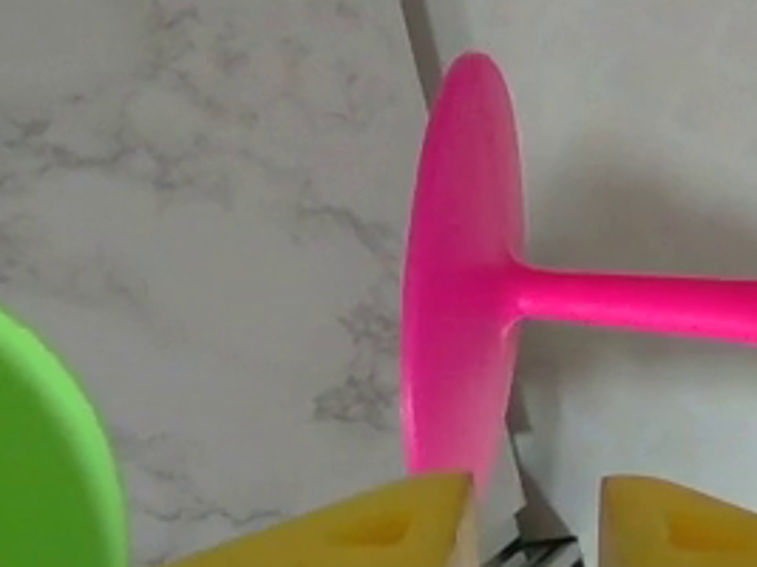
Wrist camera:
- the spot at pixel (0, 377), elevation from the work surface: 15.9 centimetres
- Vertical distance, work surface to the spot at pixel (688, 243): 12.4 centimetres
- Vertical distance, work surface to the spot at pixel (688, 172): 13.5 centimetres
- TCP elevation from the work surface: 27.4 centimetres
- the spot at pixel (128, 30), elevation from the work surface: 0.0 centimetres
